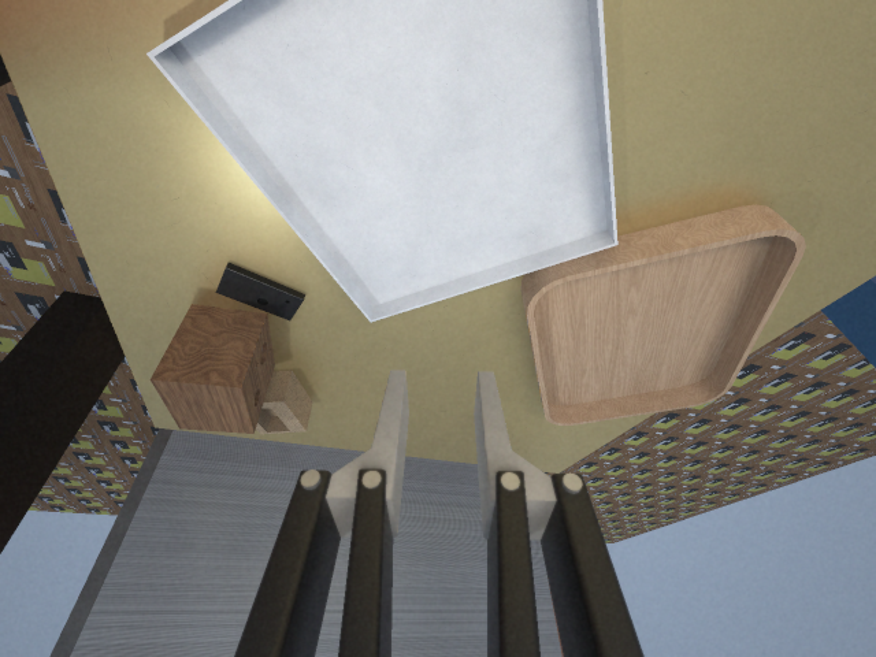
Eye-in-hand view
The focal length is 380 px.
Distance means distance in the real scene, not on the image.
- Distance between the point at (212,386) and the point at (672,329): 0.51 m
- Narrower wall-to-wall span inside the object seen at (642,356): 0.23 m
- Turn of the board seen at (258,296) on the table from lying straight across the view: 36°
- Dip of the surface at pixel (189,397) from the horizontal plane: 0°
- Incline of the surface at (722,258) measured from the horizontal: 0°
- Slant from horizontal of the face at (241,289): 0°
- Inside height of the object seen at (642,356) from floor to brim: 0.03 m
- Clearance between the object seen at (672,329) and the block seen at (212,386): 0.28 m
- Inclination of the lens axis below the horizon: 41°
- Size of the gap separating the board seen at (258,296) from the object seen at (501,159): 0.06 m
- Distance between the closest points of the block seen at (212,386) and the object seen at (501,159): 0.11 m
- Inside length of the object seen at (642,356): 0.30 m
